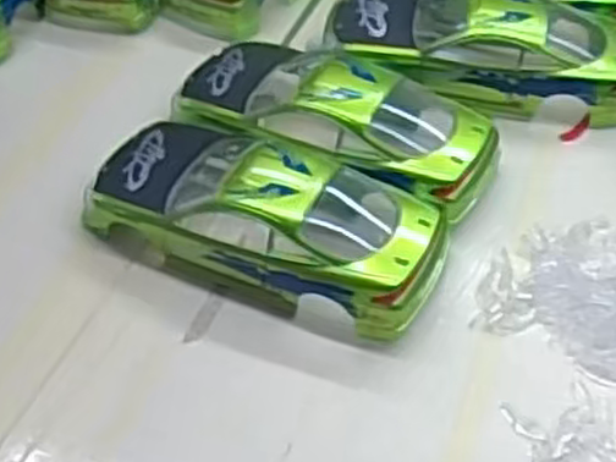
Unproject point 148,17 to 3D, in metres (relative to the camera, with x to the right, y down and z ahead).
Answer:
(-0.073, -0.098, 0.426)

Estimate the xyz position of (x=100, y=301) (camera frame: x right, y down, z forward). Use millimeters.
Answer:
(-71, 24, 326)

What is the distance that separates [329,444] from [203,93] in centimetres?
15.1

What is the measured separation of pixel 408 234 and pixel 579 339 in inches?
2.64

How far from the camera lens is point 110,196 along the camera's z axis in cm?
33.7

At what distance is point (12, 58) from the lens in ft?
1.37

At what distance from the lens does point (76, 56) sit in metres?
0.42

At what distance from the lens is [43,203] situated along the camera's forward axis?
14.26 inches

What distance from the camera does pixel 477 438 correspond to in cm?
28.6

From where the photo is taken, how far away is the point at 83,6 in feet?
1.38

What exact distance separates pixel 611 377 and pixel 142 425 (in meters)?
0.15

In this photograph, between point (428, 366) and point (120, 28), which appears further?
point (120, 28)

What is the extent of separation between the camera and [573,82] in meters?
0.36

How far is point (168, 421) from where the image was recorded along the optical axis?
0.29 meters

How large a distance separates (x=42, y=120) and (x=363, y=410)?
0.19m

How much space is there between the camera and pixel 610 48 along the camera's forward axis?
370mm

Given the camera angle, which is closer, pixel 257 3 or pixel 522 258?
pixel 522 258

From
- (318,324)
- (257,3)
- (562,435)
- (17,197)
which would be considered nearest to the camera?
(562,435)

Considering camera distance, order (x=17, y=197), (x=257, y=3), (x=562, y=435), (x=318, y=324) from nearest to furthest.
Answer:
(x=562, y=435) < (x=318, y=324) < (x=17, y=197) < (x=257, y=3)

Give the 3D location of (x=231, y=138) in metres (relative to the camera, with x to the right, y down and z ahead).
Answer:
(-0.028, -0.035, 0.348)

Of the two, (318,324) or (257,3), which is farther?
(257,3)

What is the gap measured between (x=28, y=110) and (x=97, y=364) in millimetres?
138

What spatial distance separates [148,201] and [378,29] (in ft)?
0.40
